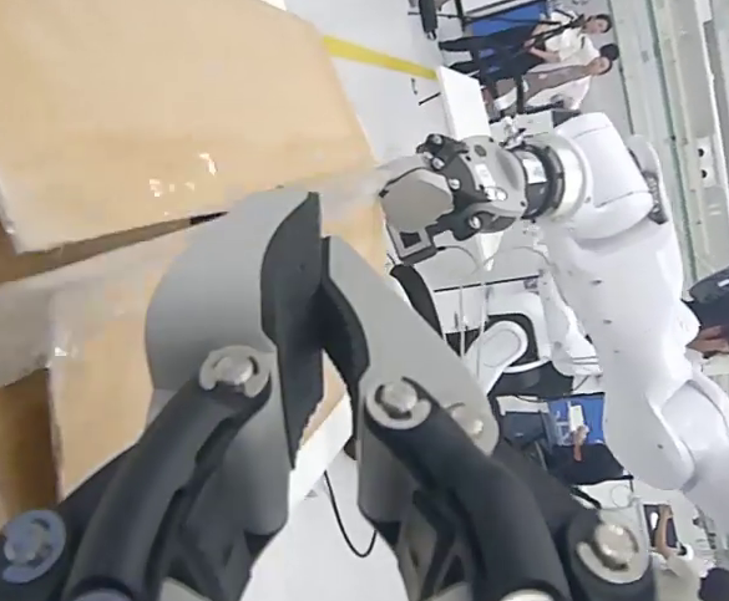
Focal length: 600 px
Operator: Estimate depth: pixel (485, 213). Measure in mm. Roughly is fine.
Robot: 441 mm
Operator: How far off is pixel (6, 276) from pixel (332, 274)? Measure in mm. Roughly is fine.
Robot: 96 mm
Operator: Where along the depth axis is pixel (607, 584), counting from the camera? Measure in mm. Roughly is fine.
Robot: 70 mm
Operator: Tell me whether pixel (634, 64) is closer to the camera than pixel (82, 520).
Robot: no
